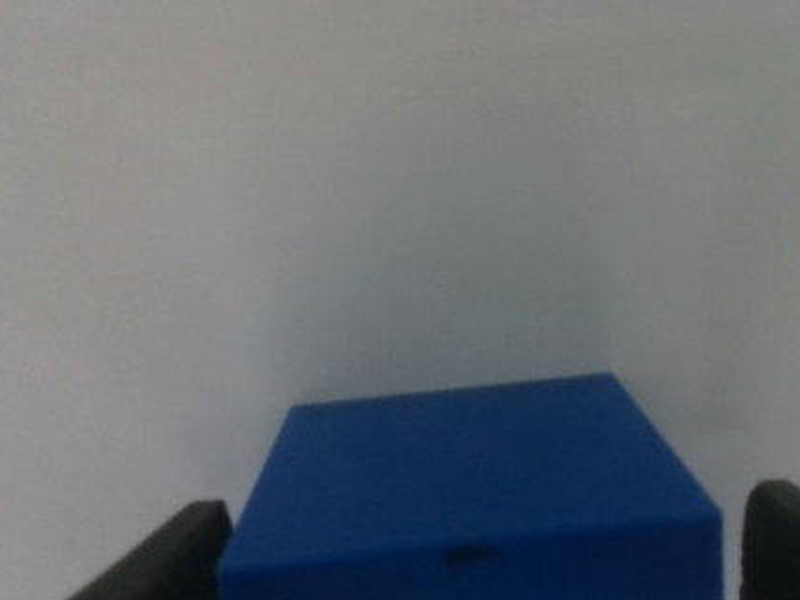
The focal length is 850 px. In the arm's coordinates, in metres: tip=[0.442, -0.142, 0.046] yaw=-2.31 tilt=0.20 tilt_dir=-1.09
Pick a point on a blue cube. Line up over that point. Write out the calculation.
Blue cube: pixel (472, 519)
Going straight down, the gripper lands at: (507, 549)
Offset right in the image ≈ -0.006 m
Offset up in the image ≈ 0.014 m
Image right, in the arm's axes = (cos(yaw), sin(yaw)) = (cos(-2.31), sin(-2.31)) = (-0.674, -0.739)
Image up, in the arm's axes = (-sin(yaw), cos(yaw)) = (0.739, -0.674)
Move = offset right * image right + offset up * image up = -0.006 * (-0.674, -0.739) + 0.014 * (0.739, -0.674) = (0.014, -0.005) m
New position = tip + move = (0.442, -0.142) + (0.014, -0.005) = (0.456, -0.147) m
Length of the move = sqrt(0.014^2 + (-0.005)^2) = 0.015 m
Already lined up (within 0.02 m)? 0.015 < 0.02, so yes
